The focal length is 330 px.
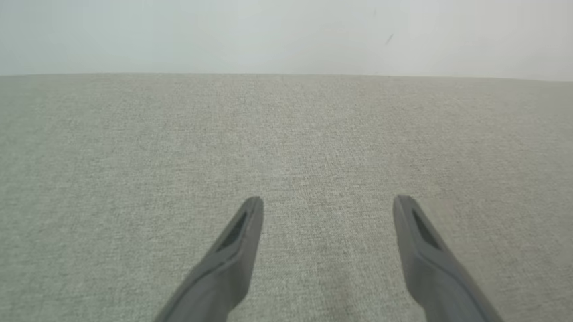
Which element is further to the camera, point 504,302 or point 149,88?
point 149,88

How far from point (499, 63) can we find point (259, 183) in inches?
23.04

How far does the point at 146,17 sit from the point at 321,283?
17.88 inches

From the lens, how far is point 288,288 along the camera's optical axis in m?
0.144

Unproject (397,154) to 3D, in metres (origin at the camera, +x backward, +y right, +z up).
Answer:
(-0.227, 0.080, 0.005)

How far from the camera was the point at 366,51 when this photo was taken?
0.532 metres

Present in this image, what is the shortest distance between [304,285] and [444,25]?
1.746 feet

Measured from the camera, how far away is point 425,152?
0.756ft

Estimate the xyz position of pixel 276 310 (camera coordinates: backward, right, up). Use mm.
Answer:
(-136, -4, -65)

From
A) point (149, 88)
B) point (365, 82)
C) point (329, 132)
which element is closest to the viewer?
point (329, 132)

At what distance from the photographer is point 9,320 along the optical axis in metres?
0.133

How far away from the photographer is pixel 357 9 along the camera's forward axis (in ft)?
1.627

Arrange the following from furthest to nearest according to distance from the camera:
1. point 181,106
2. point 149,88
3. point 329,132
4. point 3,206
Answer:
point 149,88 > point 181,106 > point 329,132 > point 3,206

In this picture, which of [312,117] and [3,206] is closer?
[3,206]

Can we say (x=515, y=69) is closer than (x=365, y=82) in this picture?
No

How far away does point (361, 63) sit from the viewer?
0.542 meters

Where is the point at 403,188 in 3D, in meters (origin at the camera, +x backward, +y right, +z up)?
(-0.197, 0.074, -0.017)

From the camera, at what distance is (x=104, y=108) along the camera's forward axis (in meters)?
0.273

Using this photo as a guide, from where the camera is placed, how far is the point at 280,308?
0.137 meters

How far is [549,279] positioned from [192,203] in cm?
19.7

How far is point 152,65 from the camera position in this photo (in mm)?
504

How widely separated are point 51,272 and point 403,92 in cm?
31.5

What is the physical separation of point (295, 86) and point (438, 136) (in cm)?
14.5
